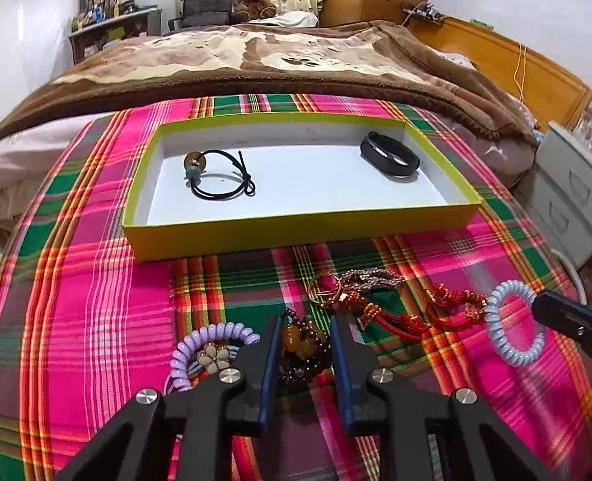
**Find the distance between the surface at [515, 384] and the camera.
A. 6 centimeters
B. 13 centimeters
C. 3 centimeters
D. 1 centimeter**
B.

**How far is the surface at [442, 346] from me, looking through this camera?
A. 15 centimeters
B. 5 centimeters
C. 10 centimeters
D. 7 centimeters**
A.

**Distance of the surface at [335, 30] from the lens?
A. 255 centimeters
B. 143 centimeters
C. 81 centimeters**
B.

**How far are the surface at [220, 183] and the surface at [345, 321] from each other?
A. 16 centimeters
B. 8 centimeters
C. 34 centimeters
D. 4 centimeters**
A.

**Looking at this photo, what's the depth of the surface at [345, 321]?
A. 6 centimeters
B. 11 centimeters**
B.

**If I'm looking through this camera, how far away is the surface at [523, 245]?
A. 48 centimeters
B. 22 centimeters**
B.

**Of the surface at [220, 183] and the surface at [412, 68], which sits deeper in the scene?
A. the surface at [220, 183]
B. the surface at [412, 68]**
B.

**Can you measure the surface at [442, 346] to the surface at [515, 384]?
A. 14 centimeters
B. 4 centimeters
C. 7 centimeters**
C.

